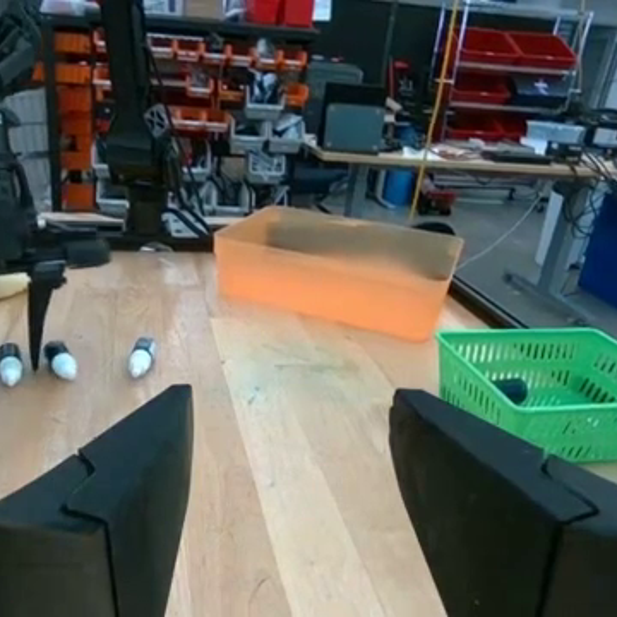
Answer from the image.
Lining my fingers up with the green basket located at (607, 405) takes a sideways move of 23.0 cm right.
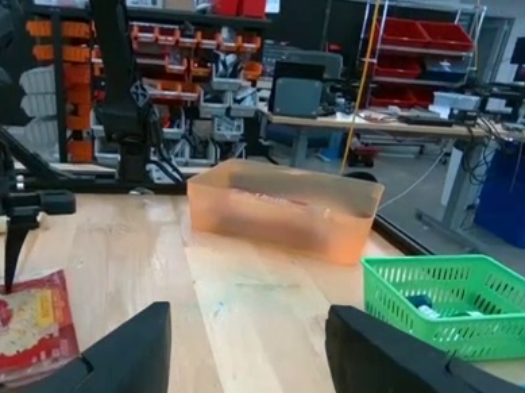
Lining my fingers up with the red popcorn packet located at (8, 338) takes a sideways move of 17.9 cm left.
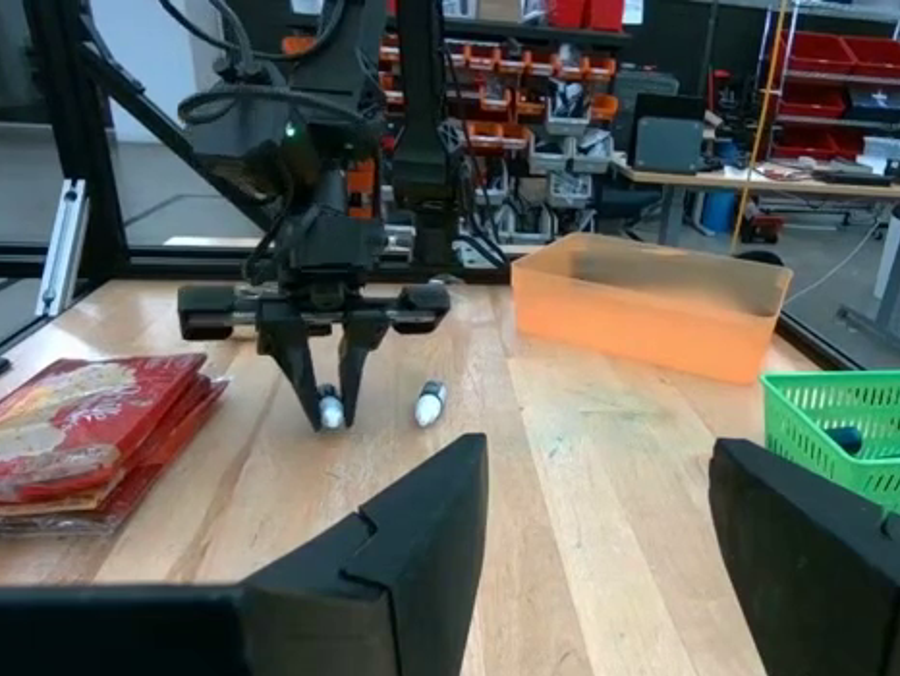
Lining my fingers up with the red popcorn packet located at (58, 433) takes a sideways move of 27.9 cm left.
